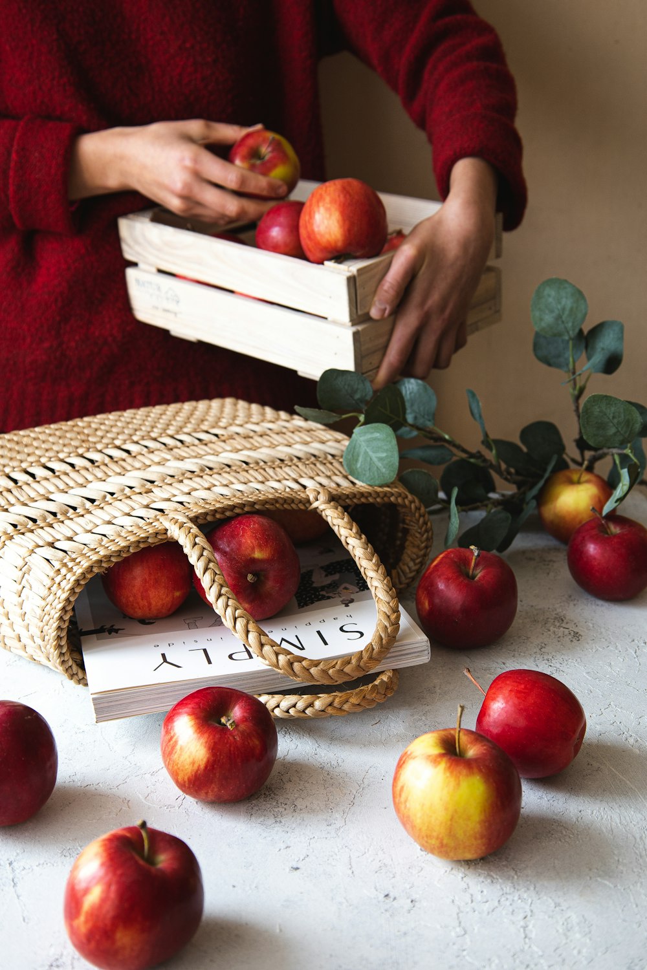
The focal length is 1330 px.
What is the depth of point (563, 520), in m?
0.96
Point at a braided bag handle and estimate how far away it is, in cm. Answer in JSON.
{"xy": [285, 656], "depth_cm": 74.9}
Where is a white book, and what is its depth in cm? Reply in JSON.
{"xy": [219, 652], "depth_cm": 79.8}
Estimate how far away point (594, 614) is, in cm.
88.3
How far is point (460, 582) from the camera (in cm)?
82.9
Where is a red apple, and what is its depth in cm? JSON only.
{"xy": [457, 793], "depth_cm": 67.3}
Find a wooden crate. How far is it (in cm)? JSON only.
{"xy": [279, 288], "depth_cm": 98.1}
